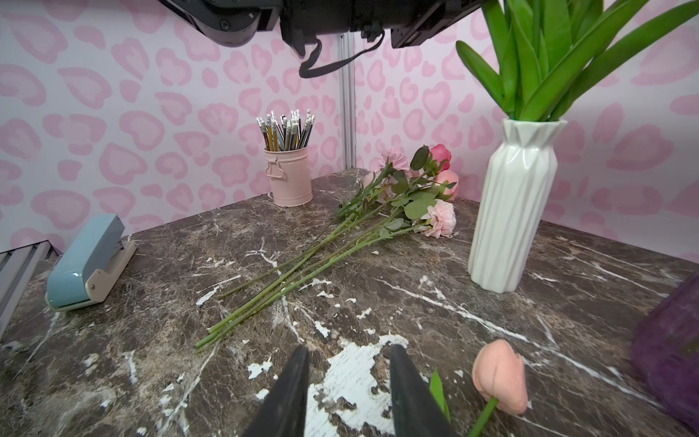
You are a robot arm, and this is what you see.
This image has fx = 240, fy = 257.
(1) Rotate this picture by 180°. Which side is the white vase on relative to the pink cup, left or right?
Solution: Left.
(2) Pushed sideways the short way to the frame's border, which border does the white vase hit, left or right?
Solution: Right.
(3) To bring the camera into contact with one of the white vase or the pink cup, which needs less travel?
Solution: The white vase.
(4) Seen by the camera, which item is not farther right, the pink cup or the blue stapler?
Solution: The blue stapler.
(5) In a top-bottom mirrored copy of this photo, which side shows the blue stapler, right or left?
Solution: Left.
